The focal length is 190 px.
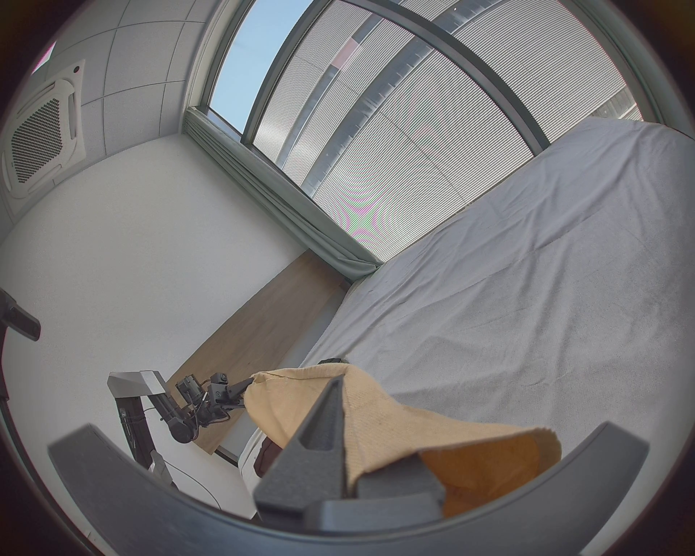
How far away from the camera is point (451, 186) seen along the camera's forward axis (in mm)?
971

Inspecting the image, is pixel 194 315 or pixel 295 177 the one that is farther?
pixel 295 177

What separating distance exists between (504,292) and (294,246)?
1451 millimetres

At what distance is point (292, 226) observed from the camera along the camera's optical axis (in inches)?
55.44

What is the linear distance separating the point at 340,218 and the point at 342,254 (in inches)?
10.65

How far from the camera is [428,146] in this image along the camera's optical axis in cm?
90.3

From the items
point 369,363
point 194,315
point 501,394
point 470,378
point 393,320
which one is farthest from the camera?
point 194,315

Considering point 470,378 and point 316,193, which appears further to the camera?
point 316,193

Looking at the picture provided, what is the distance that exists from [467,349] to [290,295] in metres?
1.122

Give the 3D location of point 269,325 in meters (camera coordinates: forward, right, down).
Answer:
(1.068, -0.469, 0.289)

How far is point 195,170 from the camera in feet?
4.120

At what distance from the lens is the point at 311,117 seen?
1.047m

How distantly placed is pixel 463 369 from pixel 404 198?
1087 mm

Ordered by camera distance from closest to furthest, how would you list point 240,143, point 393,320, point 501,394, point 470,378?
point 501,394 < point 470,378 < point 393,320 < point 240,143

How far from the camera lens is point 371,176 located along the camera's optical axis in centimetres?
113.2

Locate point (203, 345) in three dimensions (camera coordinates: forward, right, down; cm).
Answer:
(81.2, -76.0, 35.5)

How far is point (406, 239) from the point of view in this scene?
49.96 inches

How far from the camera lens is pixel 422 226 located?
117.3cm

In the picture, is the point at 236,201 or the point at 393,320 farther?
the point at 236,201

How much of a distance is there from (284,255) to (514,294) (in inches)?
55.64

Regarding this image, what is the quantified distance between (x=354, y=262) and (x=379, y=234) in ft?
0.908

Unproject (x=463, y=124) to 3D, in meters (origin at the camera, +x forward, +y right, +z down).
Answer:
(0.751, 0.652, -0.856)

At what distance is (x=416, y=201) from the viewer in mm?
1107
